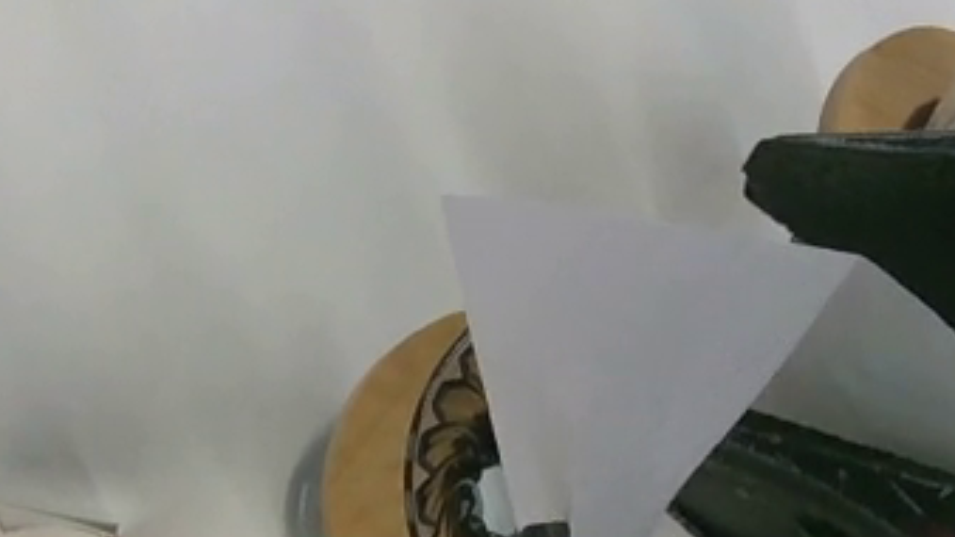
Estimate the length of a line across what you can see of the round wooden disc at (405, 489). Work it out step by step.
Real size ≈ 4.4 cm
Opposite edges: (324, 498), (473, 483)
Size in pixels = √((473 − 324)² + (498 − 483)²) = 150 px
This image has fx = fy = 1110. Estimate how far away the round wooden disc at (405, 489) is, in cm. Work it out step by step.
Depth = focal length × real size / size in pixels = 1110 × 4.4 / 150 = 32.6 cm
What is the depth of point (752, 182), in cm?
16.9
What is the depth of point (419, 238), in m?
0.483
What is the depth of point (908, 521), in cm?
11.4
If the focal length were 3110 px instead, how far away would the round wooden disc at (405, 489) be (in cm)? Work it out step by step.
Depth = focal length × real size / size in pixels = 3110 × 4.4 / 150 = 91.2 cm
